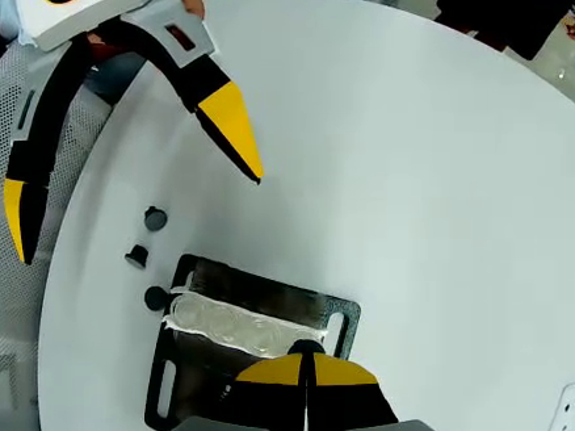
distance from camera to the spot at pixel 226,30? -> 28.1cm
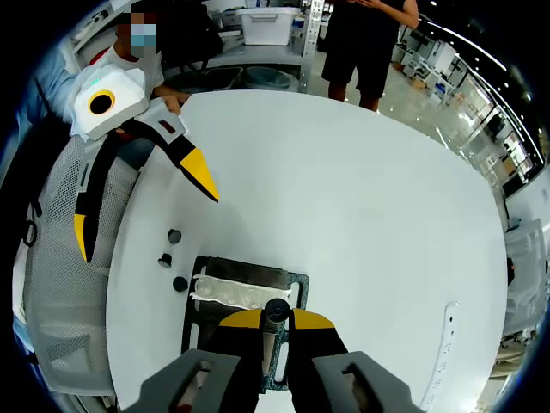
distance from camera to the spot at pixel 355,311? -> 19.3cm
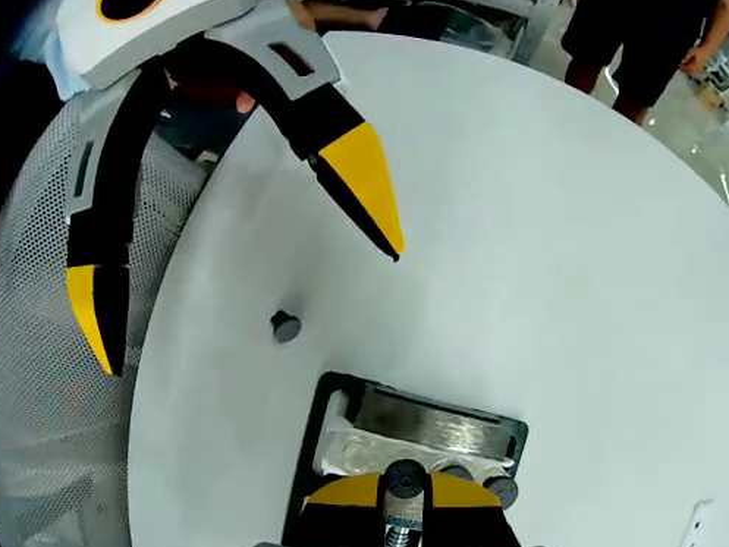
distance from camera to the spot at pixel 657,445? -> 14.5cm
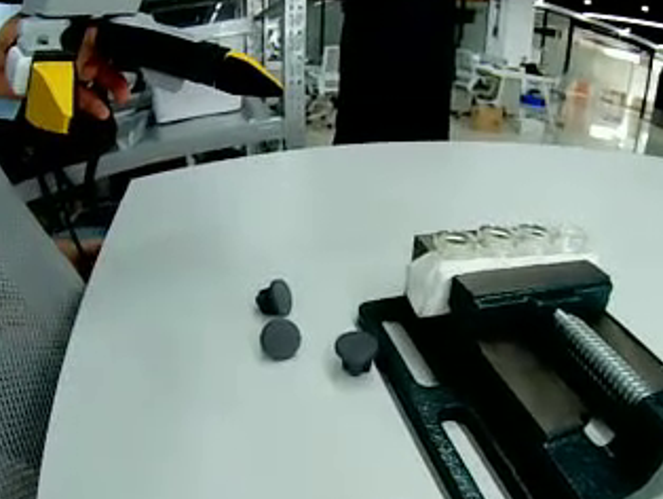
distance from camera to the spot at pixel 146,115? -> 124.3cm
